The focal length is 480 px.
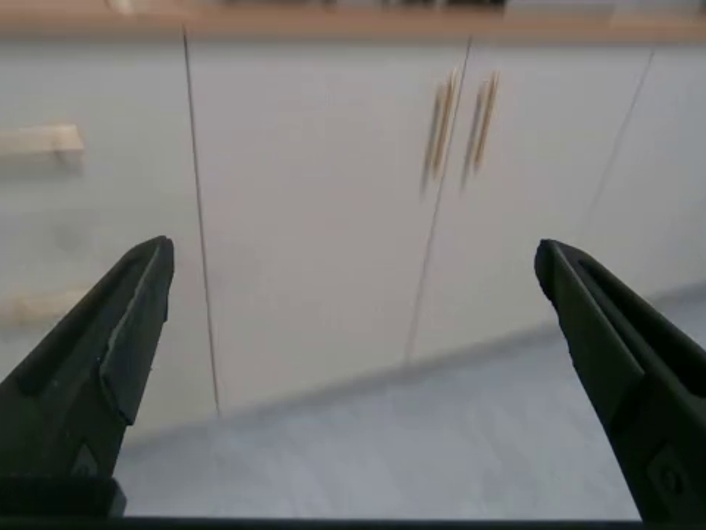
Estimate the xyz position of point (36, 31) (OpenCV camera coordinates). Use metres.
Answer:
(-0.338, -0.249, 0.490)

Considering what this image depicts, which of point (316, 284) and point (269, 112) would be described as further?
point (316, 284)

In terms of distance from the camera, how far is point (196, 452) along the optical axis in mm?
973

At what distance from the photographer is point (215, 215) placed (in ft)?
2.380

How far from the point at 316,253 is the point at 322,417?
42.9 cm

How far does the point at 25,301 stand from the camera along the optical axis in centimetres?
64.8

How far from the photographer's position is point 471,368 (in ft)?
4.204

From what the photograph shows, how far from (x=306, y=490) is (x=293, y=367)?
9.51 inches

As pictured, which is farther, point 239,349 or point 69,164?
point 239,349

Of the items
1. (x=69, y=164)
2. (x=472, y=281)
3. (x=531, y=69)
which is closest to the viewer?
(x=69, y=164)

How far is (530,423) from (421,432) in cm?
27.5

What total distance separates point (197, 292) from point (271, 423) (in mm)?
419

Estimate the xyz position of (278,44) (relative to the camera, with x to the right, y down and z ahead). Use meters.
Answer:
(-0.098, -0.290, 0.628)

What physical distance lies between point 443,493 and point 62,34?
1.003 m

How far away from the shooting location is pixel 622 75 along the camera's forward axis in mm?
933

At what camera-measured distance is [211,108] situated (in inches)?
24.99

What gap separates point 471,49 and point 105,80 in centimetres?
53.0

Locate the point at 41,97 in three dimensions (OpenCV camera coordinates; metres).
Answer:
(-0.359, -0.193, 0.531)

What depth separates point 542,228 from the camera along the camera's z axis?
3.603 ft

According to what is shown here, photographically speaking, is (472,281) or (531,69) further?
(472,281)

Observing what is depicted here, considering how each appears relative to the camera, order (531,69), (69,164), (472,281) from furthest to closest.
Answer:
1. (472,281)
2. (531,69)
3. (69,164)

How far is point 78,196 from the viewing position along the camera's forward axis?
0.611 metres

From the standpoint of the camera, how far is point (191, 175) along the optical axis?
673 mm
